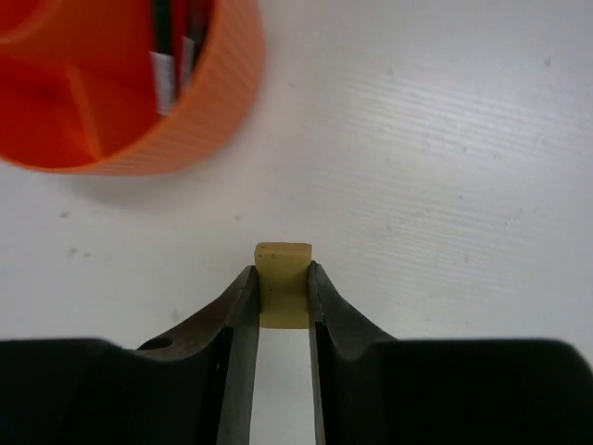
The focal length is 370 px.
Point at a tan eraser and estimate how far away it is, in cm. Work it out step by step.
Pixel: (283, 256)
Endpoints: (282, 242), (282, 328)
Size in the image = 328 - 242 = 86 px
Physical size ≈ 3.4 cm
Depth = focal length · physical size / size in the image = 370 · 3.4 / 86 = 14.6 cm
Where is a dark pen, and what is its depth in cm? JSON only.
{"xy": [163, 56], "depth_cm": 15.9}
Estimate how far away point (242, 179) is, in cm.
23.5
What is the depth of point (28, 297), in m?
0.267
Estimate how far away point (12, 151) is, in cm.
16.8
